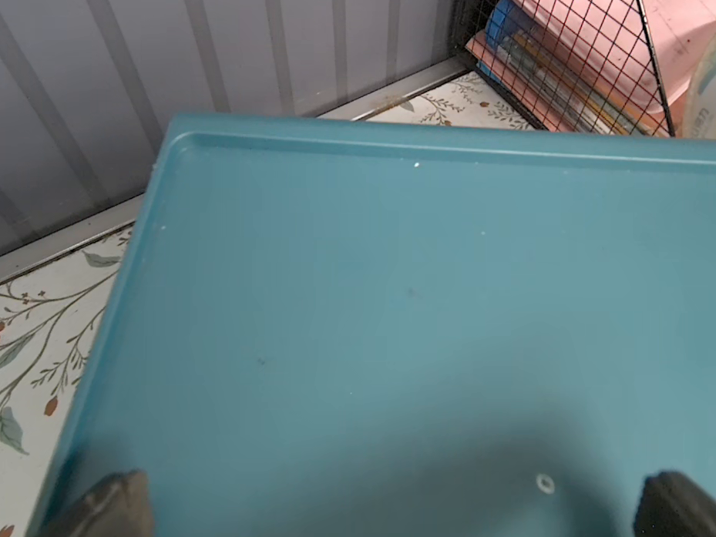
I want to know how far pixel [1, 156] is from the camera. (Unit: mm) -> approximately 362mm
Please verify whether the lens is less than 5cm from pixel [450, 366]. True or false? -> false
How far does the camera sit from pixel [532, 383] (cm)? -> approximately 11.9cm
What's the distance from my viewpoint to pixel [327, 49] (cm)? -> approximately 43.7cm
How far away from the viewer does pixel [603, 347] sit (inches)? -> approximately 4.8in
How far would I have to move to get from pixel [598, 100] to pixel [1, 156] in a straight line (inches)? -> approximately 17.4in
